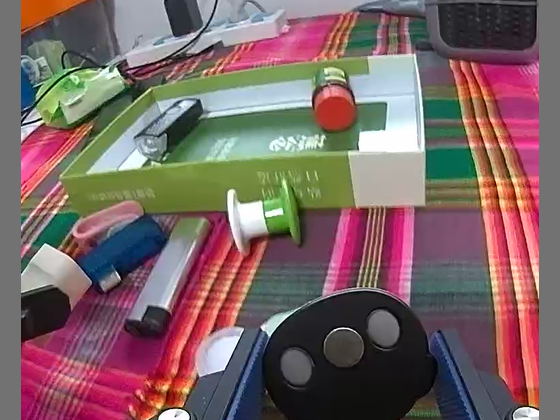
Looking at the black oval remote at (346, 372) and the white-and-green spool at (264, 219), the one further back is the white-and-green spool.
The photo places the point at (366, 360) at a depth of 0.103 meters.
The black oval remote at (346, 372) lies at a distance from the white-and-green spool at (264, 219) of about 0.107 meters.
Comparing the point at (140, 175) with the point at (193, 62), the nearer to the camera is the point at (140, 175).
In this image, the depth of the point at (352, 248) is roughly 0.200 meters.
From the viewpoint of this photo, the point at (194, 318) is 0.188 meters away.
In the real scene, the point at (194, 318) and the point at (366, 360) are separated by 0.106 meters, point to point.
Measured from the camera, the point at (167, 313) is 0.186 meters away.
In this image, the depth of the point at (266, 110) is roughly 0.340 meters.
